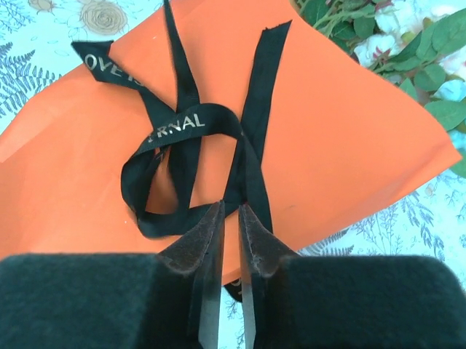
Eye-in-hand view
the narrow black fabric ribbon horizontal offset from tool tip (m; count right as positive): -0.038
the orange paper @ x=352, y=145 along-axis distance ahead of gripper (m): 0.110
TCP approach distance the narrow black fabric ribbon (m): 0.078
the orange paper side relative to gripper (left/right): right
